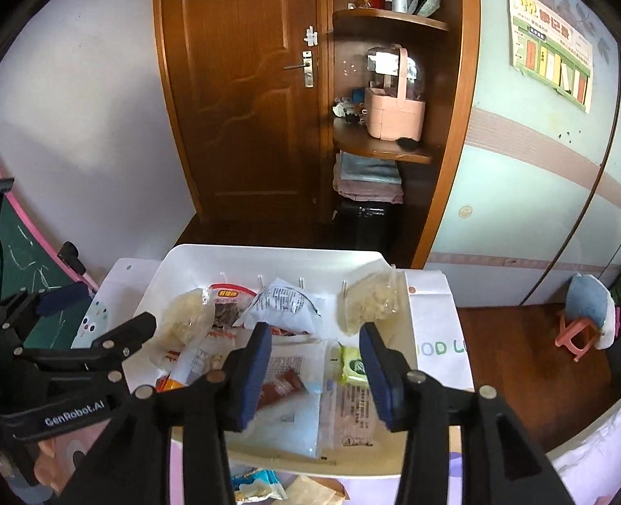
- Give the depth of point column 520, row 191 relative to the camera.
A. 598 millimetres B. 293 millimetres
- A
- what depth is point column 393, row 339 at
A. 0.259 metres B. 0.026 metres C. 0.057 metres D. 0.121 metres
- A
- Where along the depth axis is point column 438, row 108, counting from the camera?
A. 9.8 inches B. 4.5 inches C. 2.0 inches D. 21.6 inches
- D
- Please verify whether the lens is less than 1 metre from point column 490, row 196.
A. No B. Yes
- B
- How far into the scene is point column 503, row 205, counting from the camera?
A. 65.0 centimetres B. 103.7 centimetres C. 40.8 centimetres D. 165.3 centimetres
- A
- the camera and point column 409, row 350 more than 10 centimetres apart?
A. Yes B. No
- A
